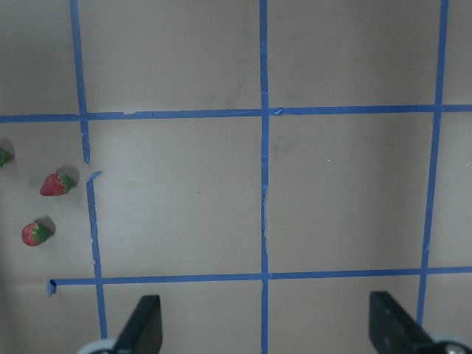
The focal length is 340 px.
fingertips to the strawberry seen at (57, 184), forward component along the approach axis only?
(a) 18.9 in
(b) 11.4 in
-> (b)
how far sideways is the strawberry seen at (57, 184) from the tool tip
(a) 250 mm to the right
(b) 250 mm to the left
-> (b)
